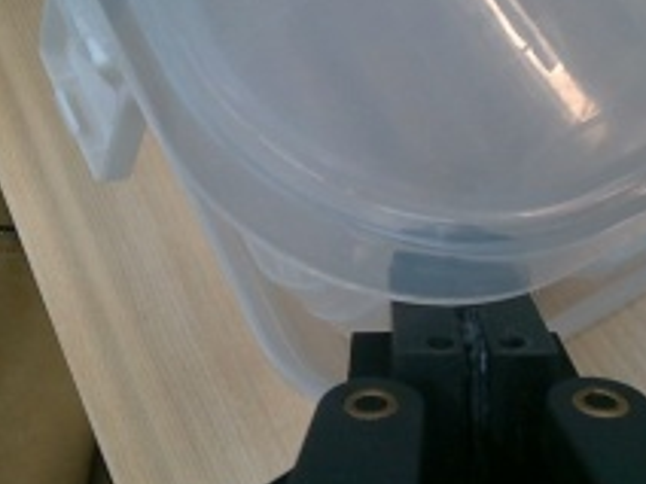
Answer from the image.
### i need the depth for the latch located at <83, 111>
Estimated at 23.9 centimeters.

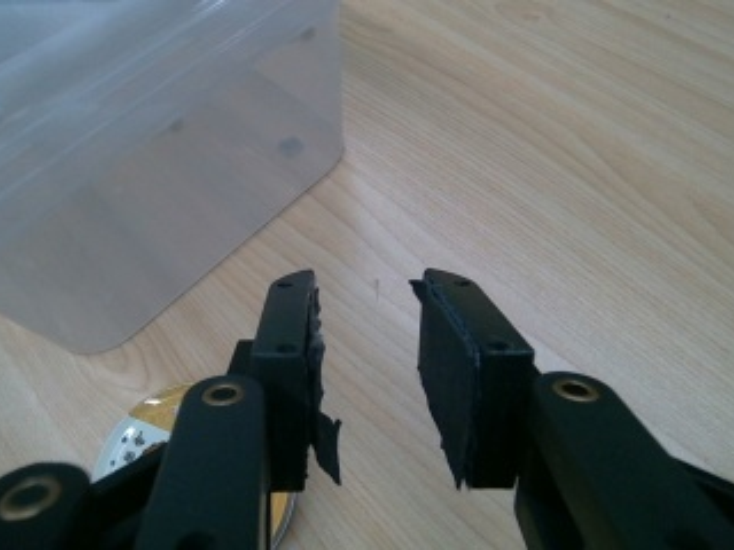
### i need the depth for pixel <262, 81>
Estimated at 17.4 centimeters.

